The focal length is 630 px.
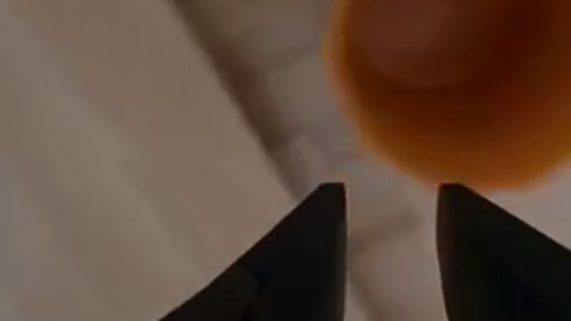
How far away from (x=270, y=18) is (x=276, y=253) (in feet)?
0.63

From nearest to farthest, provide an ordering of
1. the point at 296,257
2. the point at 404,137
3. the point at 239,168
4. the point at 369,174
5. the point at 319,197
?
the point at 296,257 → the point at 319,197 → the point at 404,137 → the point at 239,168 → the point at 369,174

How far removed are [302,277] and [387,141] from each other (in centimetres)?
12.3

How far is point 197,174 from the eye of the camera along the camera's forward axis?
241mm

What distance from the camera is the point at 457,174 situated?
0.19 meters

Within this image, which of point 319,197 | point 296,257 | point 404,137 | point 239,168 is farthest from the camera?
point 239,168

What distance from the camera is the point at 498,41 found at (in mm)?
258

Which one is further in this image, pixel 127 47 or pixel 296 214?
pixel 127 47

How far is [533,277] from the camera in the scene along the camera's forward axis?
2.76 inches

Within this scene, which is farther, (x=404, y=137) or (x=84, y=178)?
(x=84, y=178)

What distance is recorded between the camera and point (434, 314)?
30.6 cm

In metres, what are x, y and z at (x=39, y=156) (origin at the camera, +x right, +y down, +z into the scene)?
(-0.090, -0.002, 0.239)

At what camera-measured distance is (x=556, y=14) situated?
0.702ft

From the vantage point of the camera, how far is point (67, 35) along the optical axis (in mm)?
223

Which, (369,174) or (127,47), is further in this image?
(369,174)

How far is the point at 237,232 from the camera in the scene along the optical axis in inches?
9.79

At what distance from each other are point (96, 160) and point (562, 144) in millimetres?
163

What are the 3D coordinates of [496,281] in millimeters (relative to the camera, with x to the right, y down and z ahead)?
(26, 15, 76)

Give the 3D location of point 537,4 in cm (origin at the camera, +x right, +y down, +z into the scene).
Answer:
(9.7, -5.9, 23.0)

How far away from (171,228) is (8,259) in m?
0.06

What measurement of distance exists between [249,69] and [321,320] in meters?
0.19

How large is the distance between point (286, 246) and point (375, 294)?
23.1 cm

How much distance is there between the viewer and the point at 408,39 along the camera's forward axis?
258 mm
